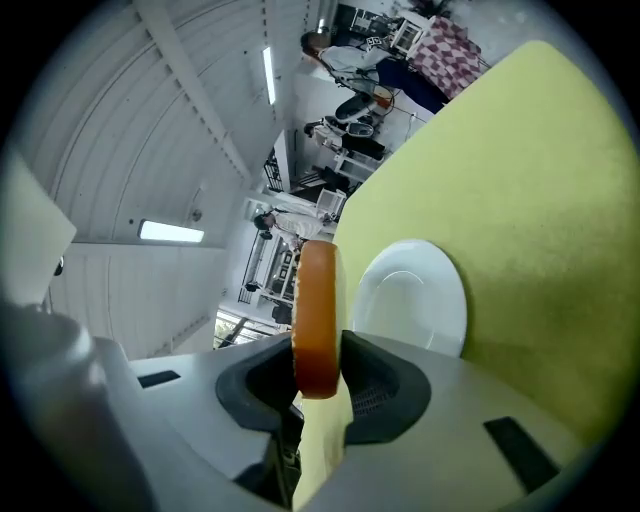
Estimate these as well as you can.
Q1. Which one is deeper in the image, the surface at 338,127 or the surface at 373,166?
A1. The surface at 373,166 is further away.

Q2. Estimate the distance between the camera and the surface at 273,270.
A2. About 339 cm from the camera.

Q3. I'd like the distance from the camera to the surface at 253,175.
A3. About 359 cm from the camera.

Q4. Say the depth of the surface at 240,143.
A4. I'd say 259 cm.

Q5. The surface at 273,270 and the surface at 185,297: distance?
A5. ~214 cm

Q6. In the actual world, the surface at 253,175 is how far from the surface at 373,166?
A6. Best guess: 307 cm.

